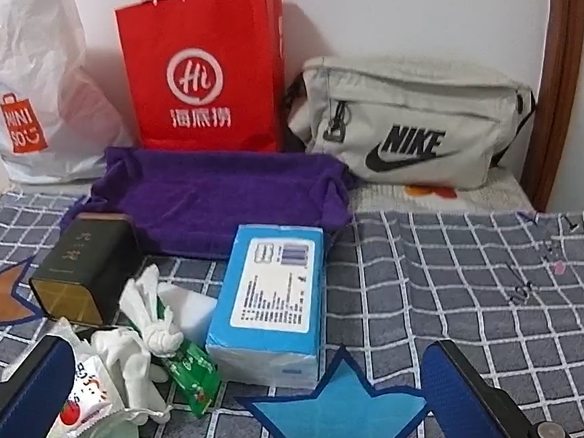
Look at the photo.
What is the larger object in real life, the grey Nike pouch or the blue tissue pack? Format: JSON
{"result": "grey Nike pouch"}
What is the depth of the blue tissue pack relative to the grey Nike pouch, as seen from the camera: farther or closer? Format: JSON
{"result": "closer"}
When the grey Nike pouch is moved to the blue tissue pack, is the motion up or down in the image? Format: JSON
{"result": "down"}
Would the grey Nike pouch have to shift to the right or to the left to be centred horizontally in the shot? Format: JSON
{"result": "left"}
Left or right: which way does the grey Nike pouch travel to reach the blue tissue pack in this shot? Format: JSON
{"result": "left"}
